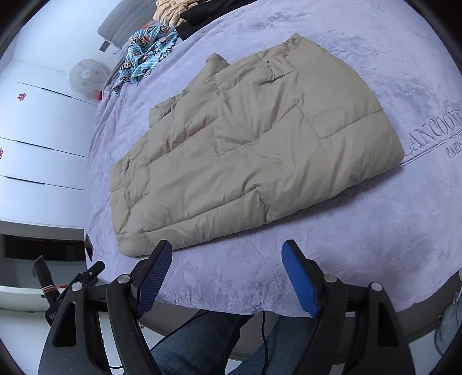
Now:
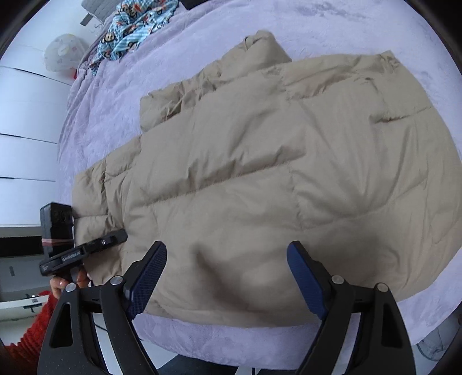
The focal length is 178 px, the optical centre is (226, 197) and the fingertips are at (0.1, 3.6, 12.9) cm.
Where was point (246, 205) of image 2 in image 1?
[190, 149]
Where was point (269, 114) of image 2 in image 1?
[205, 103]
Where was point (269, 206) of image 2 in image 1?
[199, 147]
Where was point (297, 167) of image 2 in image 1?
[214, 124]
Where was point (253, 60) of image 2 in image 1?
[204, 75]
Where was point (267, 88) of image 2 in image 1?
[205, 90]
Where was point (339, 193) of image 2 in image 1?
[236, 130]
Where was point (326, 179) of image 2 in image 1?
[228, 125]
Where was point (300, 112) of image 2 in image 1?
[221, 97]
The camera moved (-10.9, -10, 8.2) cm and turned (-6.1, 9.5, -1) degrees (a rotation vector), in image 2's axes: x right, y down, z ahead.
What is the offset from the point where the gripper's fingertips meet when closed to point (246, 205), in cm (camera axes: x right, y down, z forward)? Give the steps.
Same point in image 1: (190, 149)
Lens distortion: small
Corrected for the turn = (190, 149) rotated by (6.1, -9.5, 1) degrees = (157, 124)
Disparity in x = 157 - 246 = -89 px
Pixels from centre = 157 - 226 = -69 px
Depth = (focal length * move right - pixels from centre * move ahead) / disparity = (178 * (-10.9) - (-69) * 8.2) / (-89) = (-1940.2 - (-565.8)) / (-89) = -1374.4 / (-89) = 15.4 cm
Right of the camera = (x - centre x) * depth / focal length = (246 - 226) * 15.4 / 178 = 1.7 cm
Down from the camera = (y - centre y) * depth / focal length = (205 - 197) * 15.4 / 178 = 0.7 cm
From the fingertips = (right, down, depth) - fingertips = (1.7, 0.7, 15.4) - (0.1, 3.6, 12.9) = (1.6, -2.9, 2.5) cm
Between the fingers? no
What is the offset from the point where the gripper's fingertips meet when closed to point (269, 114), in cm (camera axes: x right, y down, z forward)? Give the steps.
Same point in image 1: (205, 103)
Lens distortion: too large to triangulate
Depth by eye: about 14.2 cm
Right of the camera: about 3.8 cm
Down from the camera: about -7.3 cm
From the fingertips = (right, down, depth) - fingertips = (3.8, -7.3, 14.2) - (0.1, 3.6, 12.9) = (3.7, -10.9, 1.3) cm
Between the fingers? no
